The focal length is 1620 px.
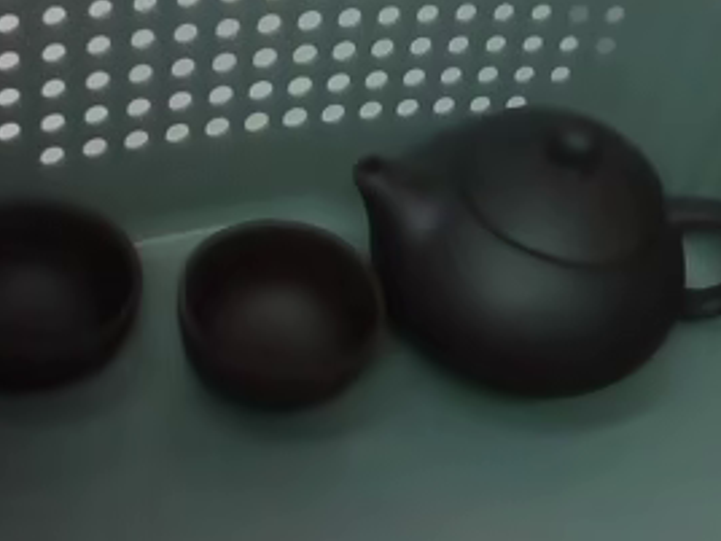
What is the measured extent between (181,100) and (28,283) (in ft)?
0.181

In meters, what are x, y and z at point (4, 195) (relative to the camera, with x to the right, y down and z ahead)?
(-0.083, -0.018, 0.395)

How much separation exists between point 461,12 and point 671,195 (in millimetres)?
95

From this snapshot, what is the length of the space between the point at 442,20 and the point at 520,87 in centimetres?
3.6

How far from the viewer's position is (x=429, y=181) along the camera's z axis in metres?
0.397

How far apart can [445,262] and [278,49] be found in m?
0.065

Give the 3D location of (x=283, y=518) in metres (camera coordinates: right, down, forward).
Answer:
(-0.017, 0.056, 0.378)

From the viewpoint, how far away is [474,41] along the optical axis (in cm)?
41.0

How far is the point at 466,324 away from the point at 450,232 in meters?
0.022

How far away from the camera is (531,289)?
378 millimetres

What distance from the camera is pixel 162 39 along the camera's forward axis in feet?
1.243

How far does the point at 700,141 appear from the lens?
45.0cm

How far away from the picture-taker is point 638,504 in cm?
39.5

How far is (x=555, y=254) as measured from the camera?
37.9 centimetres

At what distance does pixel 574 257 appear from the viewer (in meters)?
0.379

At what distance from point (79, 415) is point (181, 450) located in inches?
0.97

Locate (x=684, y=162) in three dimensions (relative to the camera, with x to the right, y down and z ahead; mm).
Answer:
(92, -31, 455)

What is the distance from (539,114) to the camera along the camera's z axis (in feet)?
1.354
